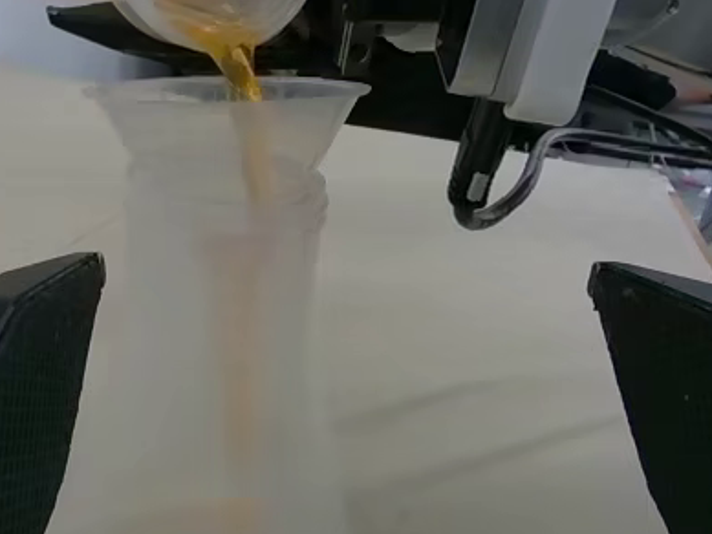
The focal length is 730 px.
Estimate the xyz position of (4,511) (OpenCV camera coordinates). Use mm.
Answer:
(-33, 23, 67)

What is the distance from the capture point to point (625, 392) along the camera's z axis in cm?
9.8

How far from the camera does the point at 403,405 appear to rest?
0.322 metres

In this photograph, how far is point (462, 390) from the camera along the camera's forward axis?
34.2 centimetres

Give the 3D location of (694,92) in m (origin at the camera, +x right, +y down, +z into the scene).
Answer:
(0.127, -0.066, 0.278)

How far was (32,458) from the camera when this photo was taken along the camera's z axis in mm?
73

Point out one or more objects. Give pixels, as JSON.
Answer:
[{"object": "bottle", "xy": [218, 419]}, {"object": "orange liquid", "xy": [240, 70]}, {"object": "faint clear funnel", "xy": [226, 112]}]

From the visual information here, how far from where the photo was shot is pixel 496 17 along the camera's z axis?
154mm

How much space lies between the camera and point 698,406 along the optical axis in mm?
80

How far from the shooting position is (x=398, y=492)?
0.272m

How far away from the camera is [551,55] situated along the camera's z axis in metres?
0.153
